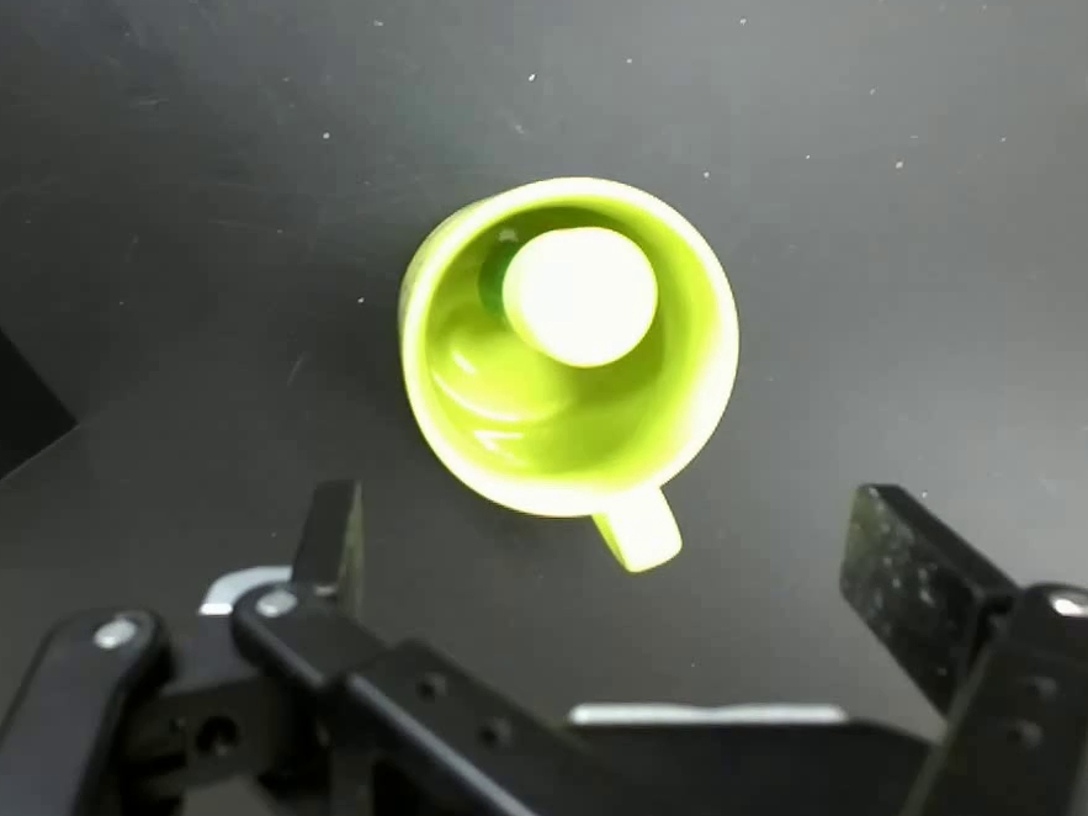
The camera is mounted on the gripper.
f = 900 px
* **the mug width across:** 8.8 cm
